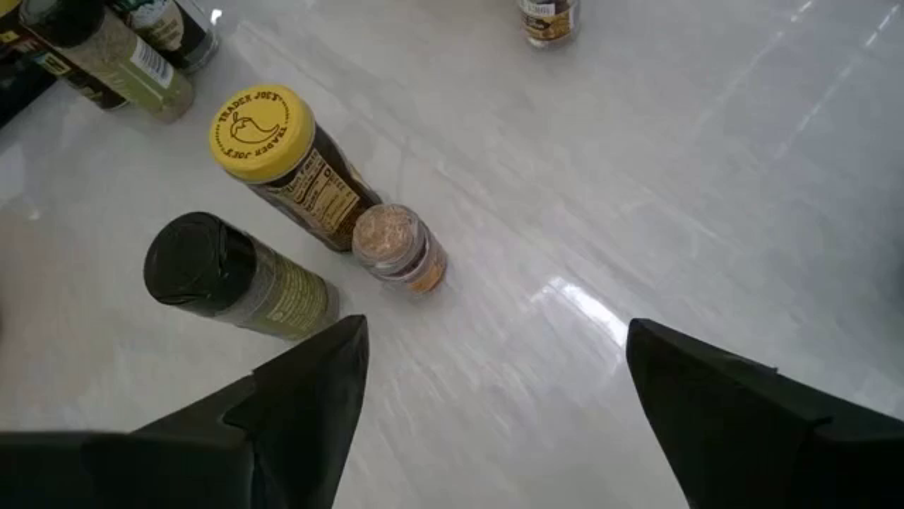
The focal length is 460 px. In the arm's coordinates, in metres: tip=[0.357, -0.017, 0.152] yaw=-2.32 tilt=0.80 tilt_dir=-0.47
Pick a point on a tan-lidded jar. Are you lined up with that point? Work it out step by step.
Tan-lidded jar: at (397, 248)
Going straight down, the gripper lands at: (554, 396)
Error right in the image ≈ -0.069 m
Error up in the image ≈ 0.068 m
Image right, in the arm's axes = (cos(yaw), sin(yaw)) = (cos(-2.32), sin(-2.32)) = (-0.681, -0.732)
Image up, in the arm's axes = (-sin(yaw), cos(yaw)) = (0.732, -0.681)
Move = error right × image right + error up × image up = -0.069 × (-0.681, -0.732) + 0.068 × (0.732, -0.681) = (0.097, 0.004) m
New position = tip + move = (0.357, -0.017) + (0.097, 0.004) = (0.454, -0.013) m
Length of the move = √(0.097² + 0.004²) = 0.097 m
Lined up (within 0.02 m)? 0.097 ≥ 0.02, so no
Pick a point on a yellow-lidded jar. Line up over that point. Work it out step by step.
Yellow-lidded jar: at (274, 149)
Going straight down, the gripper lands at: (554, 396)
Error right in the image ≈ -0.112 m
Error up in the image ≈ 0.103 m
Image right, in the arm's axes = (cos(yaw), sin(yaw)) = (cos(-2.32), sin(-2.32)) = (-0.681, -0.732)
Image up, in the arm's axes = (-sin(yaw), cos(yaw)) = (0.732, -0.681)
Move = error right × image right + error up × image up = -0.112 × (-0.681, -0.732) + 0.103 × (0.732, -0.681) = (0.152, 0.012) m
New position = tip + move = (0.357, -0.017) + (0.152, 0.012) = (0.509, -0.005) m
Length of the move = √(0.152² + 0.012²) = 0.152 m
Lined up before moving (within 0.02 m)? 0.152 ≥ 0.02, so no
